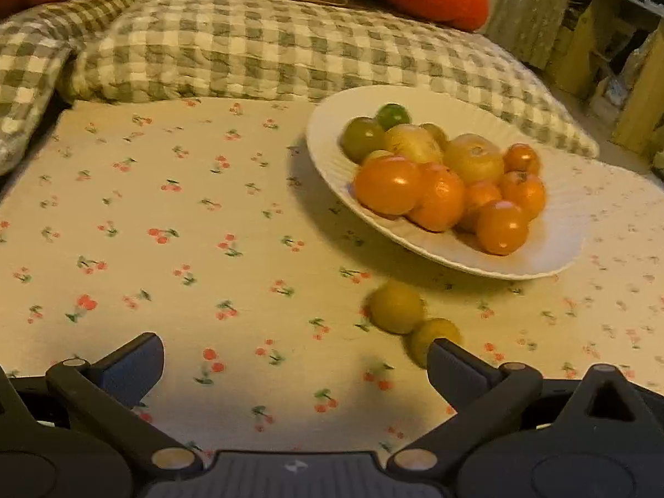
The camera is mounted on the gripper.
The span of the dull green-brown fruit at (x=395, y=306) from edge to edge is 2.7 cm.
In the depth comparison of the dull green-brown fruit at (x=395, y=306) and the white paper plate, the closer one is the dull green-brown fruit.
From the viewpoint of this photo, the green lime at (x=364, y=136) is 25.3 cm away.
